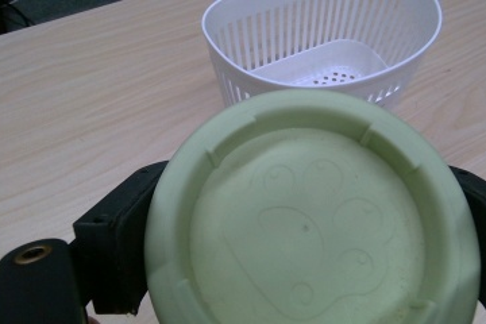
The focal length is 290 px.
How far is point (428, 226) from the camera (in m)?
0.070
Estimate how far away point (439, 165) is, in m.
0.071
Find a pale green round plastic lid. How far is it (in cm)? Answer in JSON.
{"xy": [311, 228], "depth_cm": 7.1}
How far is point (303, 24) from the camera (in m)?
0.266
